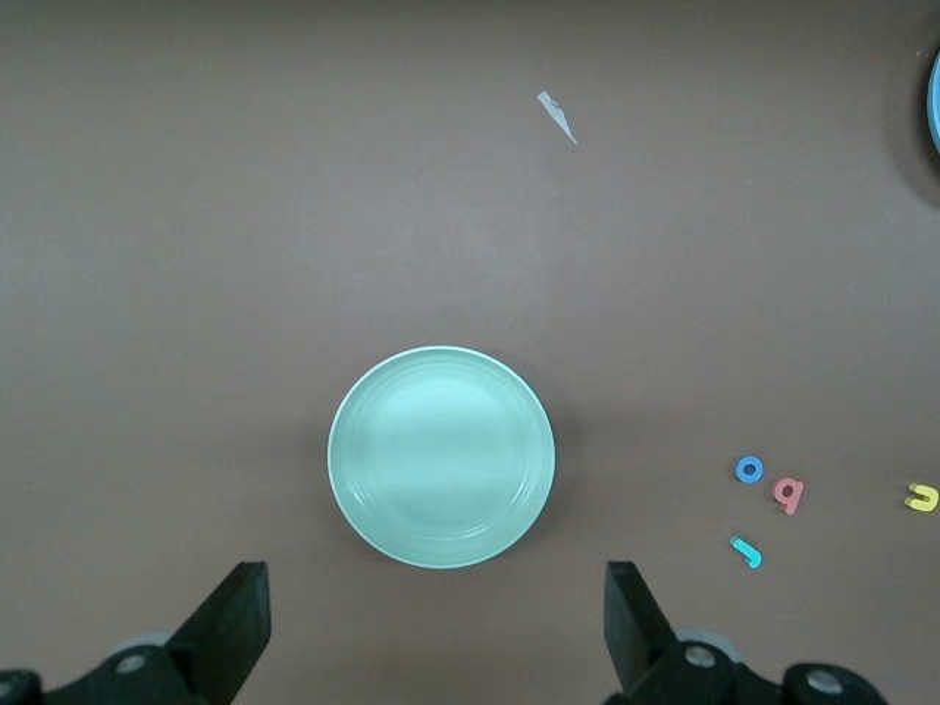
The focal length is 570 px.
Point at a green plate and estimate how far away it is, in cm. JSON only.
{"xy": [442, 447], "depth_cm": 51.6}
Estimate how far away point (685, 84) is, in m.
0.50
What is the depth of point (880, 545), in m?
0.53
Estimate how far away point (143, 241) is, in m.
0.50
